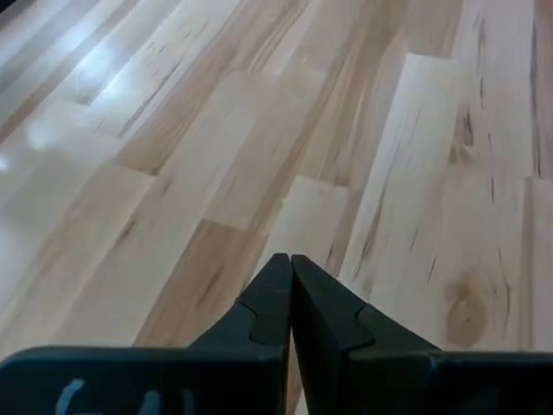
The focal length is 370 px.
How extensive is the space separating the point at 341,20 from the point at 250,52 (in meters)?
0.09

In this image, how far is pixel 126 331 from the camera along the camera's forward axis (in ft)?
0.63

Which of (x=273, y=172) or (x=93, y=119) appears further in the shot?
(x=93, y=119)

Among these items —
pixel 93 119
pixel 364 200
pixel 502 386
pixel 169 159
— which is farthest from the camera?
pixel 93 119

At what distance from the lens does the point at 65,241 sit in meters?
0.23

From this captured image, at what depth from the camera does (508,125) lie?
25.8cm

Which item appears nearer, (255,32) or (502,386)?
(502,386)

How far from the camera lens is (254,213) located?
230 millimetres

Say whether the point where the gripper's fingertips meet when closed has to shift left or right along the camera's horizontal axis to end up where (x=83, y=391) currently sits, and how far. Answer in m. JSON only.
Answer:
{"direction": "left", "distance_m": 0.024}

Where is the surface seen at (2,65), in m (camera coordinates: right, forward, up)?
(-0.253, 0.332, 0.132)

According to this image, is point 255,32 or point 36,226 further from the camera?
point 255,32

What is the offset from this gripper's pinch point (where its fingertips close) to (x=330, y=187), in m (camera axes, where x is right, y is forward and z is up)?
(0.028, 0.127, 0.033)

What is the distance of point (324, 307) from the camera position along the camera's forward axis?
0.07m

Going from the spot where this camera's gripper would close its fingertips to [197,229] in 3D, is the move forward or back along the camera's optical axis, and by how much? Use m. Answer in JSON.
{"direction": "forward", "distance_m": 0.116}

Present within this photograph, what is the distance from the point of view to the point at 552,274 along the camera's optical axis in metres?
0.20

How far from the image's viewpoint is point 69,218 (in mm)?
235

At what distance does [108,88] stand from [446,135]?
0.863ft

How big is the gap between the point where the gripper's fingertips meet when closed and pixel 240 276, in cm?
10.2

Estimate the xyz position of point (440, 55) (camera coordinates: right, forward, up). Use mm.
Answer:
(130, 301, 120)

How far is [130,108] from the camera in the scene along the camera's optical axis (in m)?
0.29

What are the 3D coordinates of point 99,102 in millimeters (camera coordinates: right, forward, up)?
(-143, 296, 85)

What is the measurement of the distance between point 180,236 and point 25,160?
143mm

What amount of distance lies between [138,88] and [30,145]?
0.09 m

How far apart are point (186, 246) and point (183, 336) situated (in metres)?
0.05

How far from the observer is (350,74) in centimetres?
29.6

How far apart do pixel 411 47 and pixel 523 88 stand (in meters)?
0.09

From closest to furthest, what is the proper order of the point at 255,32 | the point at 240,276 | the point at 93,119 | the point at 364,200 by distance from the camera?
the point at 240,276 → the point at 364,200 → the point at 93,119 → the point at 255,32
